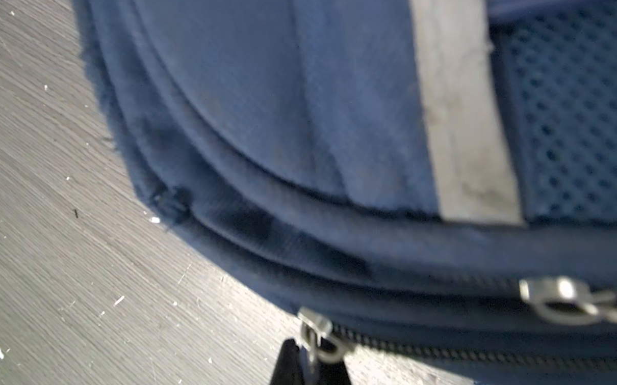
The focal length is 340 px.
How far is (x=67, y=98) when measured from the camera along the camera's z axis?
22.3cm

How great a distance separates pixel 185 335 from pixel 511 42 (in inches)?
8.43

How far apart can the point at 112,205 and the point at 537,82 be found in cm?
23.1

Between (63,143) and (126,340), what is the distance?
126 millimetres

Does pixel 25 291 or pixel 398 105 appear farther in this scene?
pixel 25 291

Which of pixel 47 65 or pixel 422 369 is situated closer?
pixel 422 369

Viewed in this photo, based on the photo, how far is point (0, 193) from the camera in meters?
0.255

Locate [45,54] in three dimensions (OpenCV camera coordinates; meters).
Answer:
(-0.174, -0.086, 0.226)

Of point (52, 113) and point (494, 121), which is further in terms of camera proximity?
point (52, 113)

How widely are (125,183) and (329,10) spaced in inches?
7.74

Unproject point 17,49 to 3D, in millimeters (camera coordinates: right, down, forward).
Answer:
(-201, -93, 234)

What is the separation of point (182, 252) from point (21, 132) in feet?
0.490

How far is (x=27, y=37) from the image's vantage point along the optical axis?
23.0 cm

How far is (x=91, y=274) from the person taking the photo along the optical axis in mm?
232

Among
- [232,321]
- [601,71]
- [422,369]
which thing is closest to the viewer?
[601,71]

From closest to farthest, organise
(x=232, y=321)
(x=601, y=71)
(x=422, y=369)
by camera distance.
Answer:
(x=601, y=71)
(x=422, y=369)
(x=232, y=321)

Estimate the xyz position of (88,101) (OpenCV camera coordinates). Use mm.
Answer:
(-139, -55, 217)

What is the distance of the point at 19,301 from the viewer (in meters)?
0.260

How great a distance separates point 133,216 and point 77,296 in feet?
0.239

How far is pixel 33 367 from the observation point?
0.263 metres

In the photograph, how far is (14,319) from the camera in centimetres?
26.4

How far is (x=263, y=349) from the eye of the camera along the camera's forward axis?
19.4 centimetres

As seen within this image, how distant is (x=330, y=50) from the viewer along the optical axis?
5.7 cm
